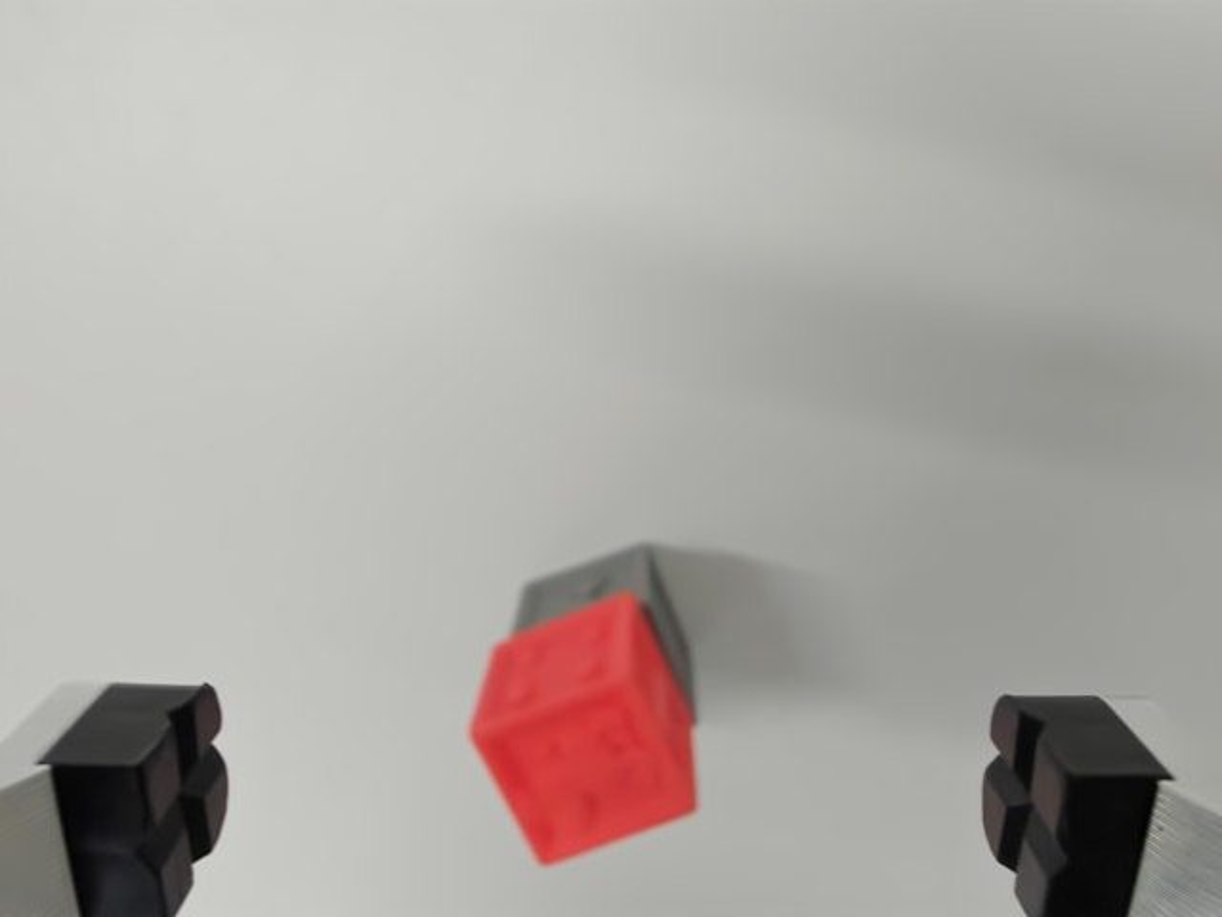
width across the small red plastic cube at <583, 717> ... 3 inches.
